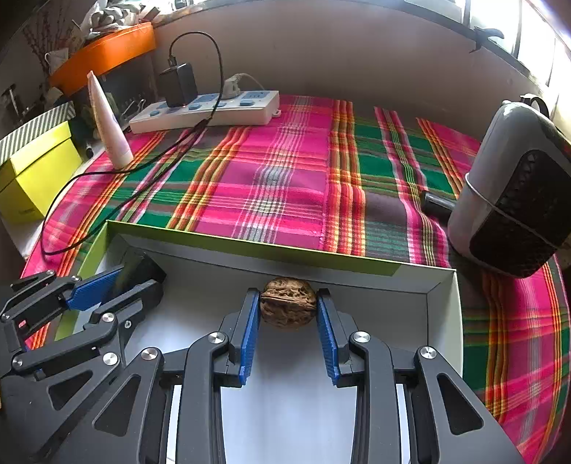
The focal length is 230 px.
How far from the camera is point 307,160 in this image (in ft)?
0.706

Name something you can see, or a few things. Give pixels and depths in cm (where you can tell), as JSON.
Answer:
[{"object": "small dark cylinder", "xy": [437, 203], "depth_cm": 16.8}, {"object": "grey-and-black appliance", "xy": [517, 191]}, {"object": "plaid cloth", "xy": [287, 176], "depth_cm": 19.8}, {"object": "walnut", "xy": [288, 303], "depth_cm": 10.4}, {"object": "yellow box", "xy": [39, 172]}]

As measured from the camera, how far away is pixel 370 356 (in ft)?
0.212

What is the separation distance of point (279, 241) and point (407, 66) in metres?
0.399

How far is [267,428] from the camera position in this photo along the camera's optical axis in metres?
0.086

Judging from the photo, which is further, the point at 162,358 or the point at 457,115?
the point at 457,115

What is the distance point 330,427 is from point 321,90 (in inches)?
18.64

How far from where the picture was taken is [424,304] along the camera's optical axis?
0.122m

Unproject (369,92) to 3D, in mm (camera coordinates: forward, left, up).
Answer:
(344, -157, 264)

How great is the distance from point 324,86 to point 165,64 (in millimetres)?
359

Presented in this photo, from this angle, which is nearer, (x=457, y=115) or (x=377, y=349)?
(x=377, y=349)

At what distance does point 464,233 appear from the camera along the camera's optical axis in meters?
0.124

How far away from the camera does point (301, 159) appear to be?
0.217 meters

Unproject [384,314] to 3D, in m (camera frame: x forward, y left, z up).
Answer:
(0.122, -0.061, -0.050)

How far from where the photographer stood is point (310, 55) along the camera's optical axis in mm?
317

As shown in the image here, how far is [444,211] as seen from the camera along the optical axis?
6.41 inches

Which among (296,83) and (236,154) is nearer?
(236,154)

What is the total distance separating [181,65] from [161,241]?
0.280 m
